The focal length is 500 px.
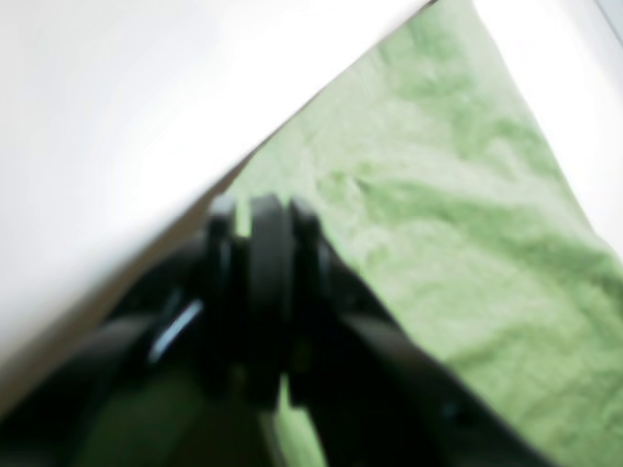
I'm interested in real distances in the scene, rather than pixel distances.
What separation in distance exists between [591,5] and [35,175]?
1.783 feet

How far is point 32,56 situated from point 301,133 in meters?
0.117

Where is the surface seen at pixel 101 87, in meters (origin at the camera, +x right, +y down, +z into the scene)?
(-0.087, -0.060, 0.200)

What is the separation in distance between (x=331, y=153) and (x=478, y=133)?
111mm

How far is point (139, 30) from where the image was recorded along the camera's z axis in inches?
8.58

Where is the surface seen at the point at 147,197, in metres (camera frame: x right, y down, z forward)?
(-0.068, -0.015, 0.200)

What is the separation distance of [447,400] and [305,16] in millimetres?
260

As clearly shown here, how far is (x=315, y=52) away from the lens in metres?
0.280

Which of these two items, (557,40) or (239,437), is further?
(557,40)

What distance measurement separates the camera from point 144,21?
0.723 ft

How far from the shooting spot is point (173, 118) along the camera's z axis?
21.7cm

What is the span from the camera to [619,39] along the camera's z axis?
1.801 feet

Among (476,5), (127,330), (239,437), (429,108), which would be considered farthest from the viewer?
(476,5)

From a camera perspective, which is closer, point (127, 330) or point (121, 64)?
point (127, 330)

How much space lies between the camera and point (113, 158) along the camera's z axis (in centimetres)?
19.5

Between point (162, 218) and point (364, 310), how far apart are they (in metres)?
0.135

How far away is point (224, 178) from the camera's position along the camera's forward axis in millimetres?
224

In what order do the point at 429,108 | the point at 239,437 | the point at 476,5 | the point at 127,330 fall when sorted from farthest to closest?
1. the point at 476,5
2. the point at 429,108
3. the point at 239,437
4. the point at 127,330

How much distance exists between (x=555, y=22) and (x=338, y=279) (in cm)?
46.7

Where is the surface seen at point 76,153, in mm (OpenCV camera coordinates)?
(-91, -31, 187)

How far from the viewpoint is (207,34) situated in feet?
0.787

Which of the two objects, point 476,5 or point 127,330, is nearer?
point 127,330

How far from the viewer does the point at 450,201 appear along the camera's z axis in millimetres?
275
